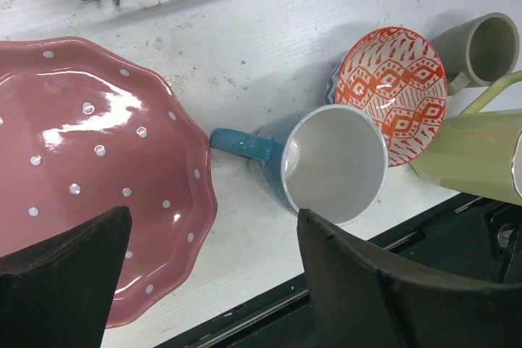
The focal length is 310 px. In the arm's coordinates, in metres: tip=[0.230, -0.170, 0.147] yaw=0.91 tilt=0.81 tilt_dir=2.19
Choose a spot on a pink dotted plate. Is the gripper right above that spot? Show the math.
Pink dotted plate: at (59, 134)
Where the gripper would land: (184, 188)
Error right in the picture ≈ -0.082 m
Error up in the picture ≈ 0.037 m
Picture right, in the arm's axes = (cos(yaw), sin(yaw)) = (cos(0.91), sin(0.91)) = (0.614, 0.790)
Picture up, in the arm's axes = (-sin(yaw), cos(yaw)) = (-0.790, 0.614)
Move = error right × picture right + error up × picture up = -0.082 × (0.614, 0.790) + 0.037 × (-0.790, 0.614) = (-0.080, -0.042) m
Goal = tip + move = (0.230, -0.170) + (-0.080, -0.042) = (0.150, -0.212) m
Length of the move = √((-0.080)² + (-0.042)²) = 0.090 m
Lined up (within 0.02 m)? 0.090 ≥ 0.02, so no
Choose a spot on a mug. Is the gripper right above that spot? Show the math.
Mug: at (463, 51)
Where the gripper would land: (184, 188)
Error right in the picture ≈ 0.261 m
Error up in the picture ≈ 0.119 m
Picture right, in the arm's axes = (cos(yaw), sin(yaw)) = (cos(0.91), sin(0.91)) = (0.614, 0.790)
Picture up, in the arm's axes = (-sin(yaw), cos(yaw)) = (-0.790, 0.614)
Move = error right × picture right + error up × picture up = 0.261 × (0.614, 0.790) + 0.119 × (-0.790, 0.614) = (0.066, 0.279) m
Goal = tip + move = (0.230, -0.170) + (0.066, 0.279) = (0.296, 0.109) m
Length of the move = √(0.066² + 0.279²) = 0.287 m
Lined up (within 0.02 m)? 0.287 ≥ 0.02, so no
